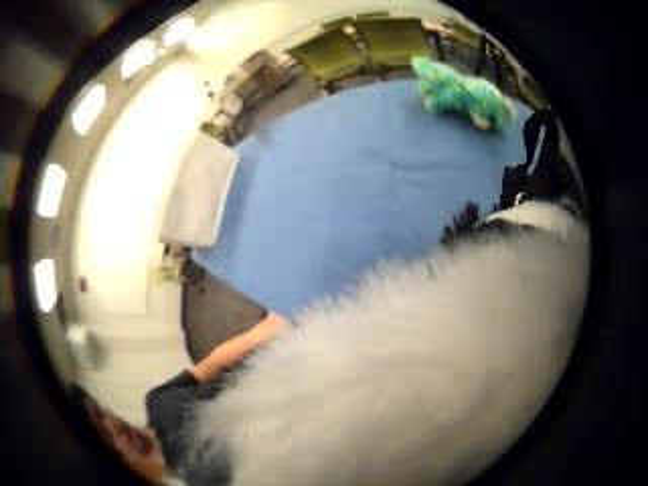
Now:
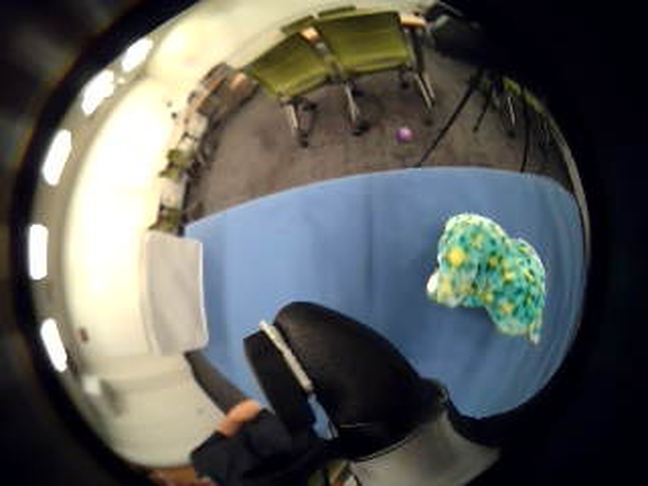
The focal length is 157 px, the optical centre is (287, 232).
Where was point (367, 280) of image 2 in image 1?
[391, 120]
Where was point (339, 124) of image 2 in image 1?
hidden
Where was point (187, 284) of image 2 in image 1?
[216, 177]
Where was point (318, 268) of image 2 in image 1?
[352, 121]
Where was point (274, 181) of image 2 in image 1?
hidden
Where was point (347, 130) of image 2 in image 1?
hidden
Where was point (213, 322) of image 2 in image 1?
[232, 210]
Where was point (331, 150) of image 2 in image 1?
hidden
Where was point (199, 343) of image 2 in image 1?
[207, 239]
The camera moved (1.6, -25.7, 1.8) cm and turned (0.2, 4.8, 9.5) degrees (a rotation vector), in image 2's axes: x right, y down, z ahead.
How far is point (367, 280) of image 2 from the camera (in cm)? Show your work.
Same point in image 1: (391, 120)
Lens distortion: too large to triangulate
Estimated depth ≈ 17.6 cm
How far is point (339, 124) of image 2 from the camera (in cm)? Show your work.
Same point in image 1: hidden, so can't triangulate
Estimated depth ≈ 109.9 cm
